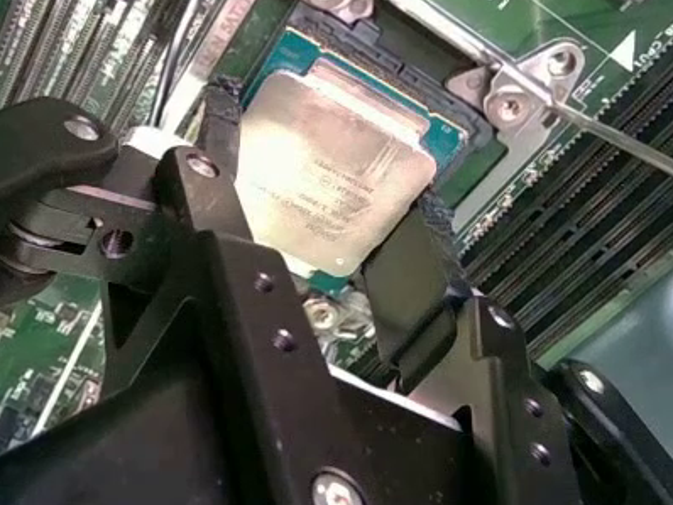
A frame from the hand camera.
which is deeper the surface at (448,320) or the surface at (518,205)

the surface at (518,205)

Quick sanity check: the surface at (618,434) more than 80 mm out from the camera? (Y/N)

Y

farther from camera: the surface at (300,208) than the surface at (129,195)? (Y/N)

Y

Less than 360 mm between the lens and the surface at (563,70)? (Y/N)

Y

